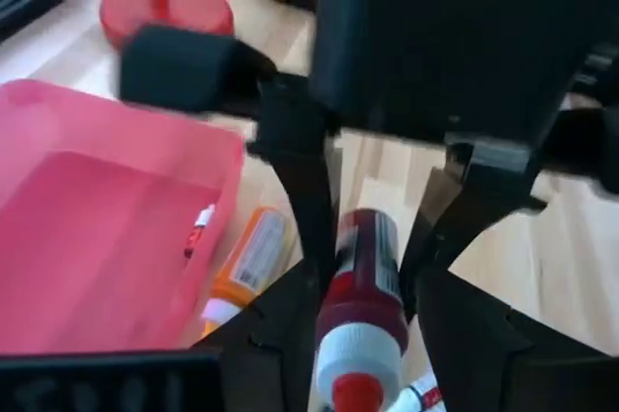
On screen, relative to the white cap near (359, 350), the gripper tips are higher.
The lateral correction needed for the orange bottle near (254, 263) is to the left.
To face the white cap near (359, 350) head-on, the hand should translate 0.2 inches to the left and 0.7 inches down.
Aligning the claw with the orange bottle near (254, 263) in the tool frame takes 2.7 inches to the left and 2.8 inches down.
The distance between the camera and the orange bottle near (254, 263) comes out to 10.4 inches.
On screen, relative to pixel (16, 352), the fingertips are higher.
